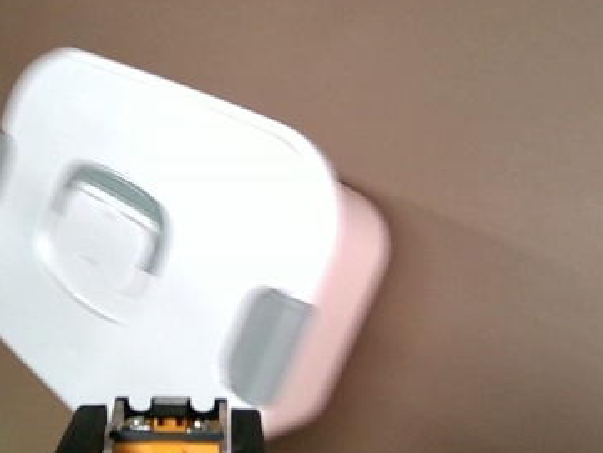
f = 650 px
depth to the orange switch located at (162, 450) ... 5.2 inches.
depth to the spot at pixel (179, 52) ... 25.3 inches.
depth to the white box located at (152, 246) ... 16.5 inches.
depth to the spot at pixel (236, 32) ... 23.9 inches.
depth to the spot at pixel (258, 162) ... 15.1 inches.
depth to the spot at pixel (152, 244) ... 16.5 inches.
